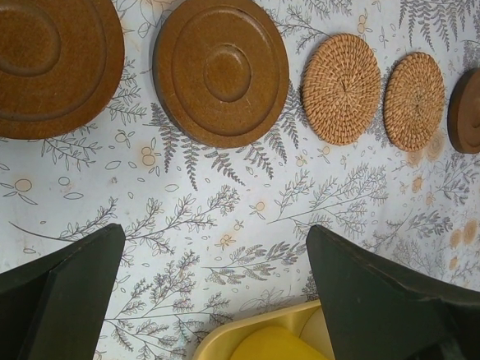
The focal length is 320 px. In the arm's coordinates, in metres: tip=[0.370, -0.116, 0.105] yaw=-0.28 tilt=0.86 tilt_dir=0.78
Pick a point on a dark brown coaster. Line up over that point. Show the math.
Dark brown coaster: at (465, 108)
Spot straight below the gripper: (151, 198)
Offset right in the image ~ 0.390 m
Offset up in the image ~ 0.084 m
Image right, in the arm's axes = (cos(yaw), sin(yaw)) = (cos(-0.28), sin(-0.28)) = (0.961, -0.276)
Image up, in the arm's axes = (-sin(yaw), cos(yaw)) = (0.276, 0.961)
Move = offset right * image right + offset up * image up = 0.390 * (0.961, -0.276) + 0.084 * (0.276, 0.961) = (0.398, -0.027) m
New position = tip + move = (0.370, -0.116) + (0.398, -0.027) = (0.768, -0.143) m
Length of the move = sqrt(0.398**2 + (-0.027)**2) = 0.399 m
Already lined up (within 0.02 m)? 0.399 >= 0.02, so no
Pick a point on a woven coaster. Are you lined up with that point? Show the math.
Woven coaster: at (341, 85)
Spot straight below the gripper: (151, 198)
Offset right in the image ~ 0.175 m
Offset up in the image ~ 0.092 m
Image right, in the arm's axes = (cos(yaw), sin(yaw)) = (cos(-0.28), sin(-0.28)) = (0.961, -0.276)
Image up, in the arm's axes = (-sin(yaw), cos(yaw)) = (0.276, 0.961)
Move = offset right * image right + offset up * image up = 0.175 * (0.961, -0.276) + 0.092 * (0.276, 0.961) = (0.194, 0.040) m
New position = tip + move = (0.370, -0.116) + (0.194, 0.040) = (0.564, -0.076) m
Length of the move = sqrt(0.194**2 + 0.040**2) = 0.198 m
Lined up (within 0.02 m)? 0.198 >= 0.02, so no
